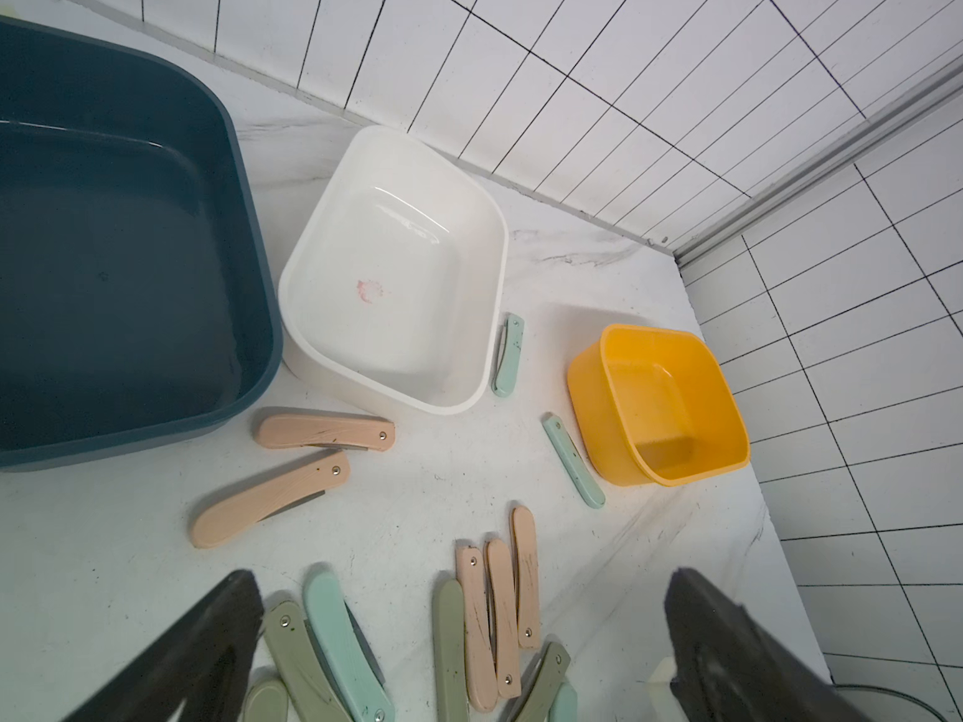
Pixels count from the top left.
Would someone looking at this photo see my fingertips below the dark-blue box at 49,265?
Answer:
yes
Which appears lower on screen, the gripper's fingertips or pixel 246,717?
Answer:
pixel 246,717
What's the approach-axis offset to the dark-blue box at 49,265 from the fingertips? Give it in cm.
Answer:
18.6
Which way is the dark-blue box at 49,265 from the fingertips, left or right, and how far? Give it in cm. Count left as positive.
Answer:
24.5
